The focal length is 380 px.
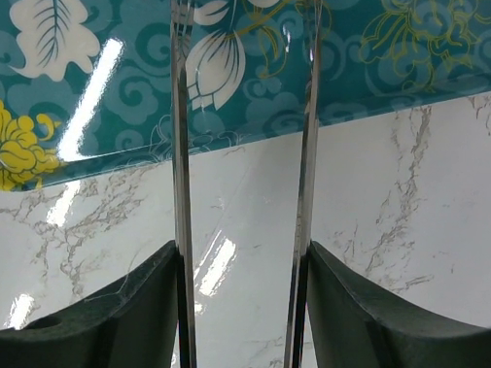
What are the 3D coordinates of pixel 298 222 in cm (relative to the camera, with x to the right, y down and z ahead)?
(3.2, 2.3, 23.0)

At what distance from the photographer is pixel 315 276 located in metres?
0.123

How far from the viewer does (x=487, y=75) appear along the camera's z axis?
0.206 meters

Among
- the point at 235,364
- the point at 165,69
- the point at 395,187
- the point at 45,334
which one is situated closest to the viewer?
the point at 45,334

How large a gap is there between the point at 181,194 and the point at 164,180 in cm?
1.4

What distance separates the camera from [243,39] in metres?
0.200

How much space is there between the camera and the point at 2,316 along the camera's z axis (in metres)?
0.247

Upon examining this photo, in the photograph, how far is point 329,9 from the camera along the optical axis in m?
0.197

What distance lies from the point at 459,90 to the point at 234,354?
21.4 cm

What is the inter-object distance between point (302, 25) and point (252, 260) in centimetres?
13.9

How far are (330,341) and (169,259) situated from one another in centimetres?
5.6

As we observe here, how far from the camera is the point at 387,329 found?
6.6 cm

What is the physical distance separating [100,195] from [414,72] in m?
0.191

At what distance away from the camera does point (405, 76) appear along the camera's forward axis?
0.680 ft

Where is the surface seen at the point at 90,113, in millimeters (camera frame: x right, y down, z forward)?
(-84, -39, 208)

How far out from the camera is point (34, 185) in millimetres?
205

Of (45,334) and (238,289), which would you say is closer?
(45,334)

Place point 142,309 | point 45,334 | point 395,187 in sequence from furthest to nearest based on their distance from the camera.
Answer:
point 395,187
point 142,309
point 45,334

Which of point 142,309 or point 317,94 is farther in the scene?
point 317,94

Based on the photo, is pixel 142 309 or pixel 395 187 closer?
pixel 142 309

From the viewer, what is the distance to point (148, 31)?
19.7 cm

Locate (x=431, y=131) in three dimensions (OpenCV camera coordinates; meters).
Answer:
(0.107, -0.030, 0.219)

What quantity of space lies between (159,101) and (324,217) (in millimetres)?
117
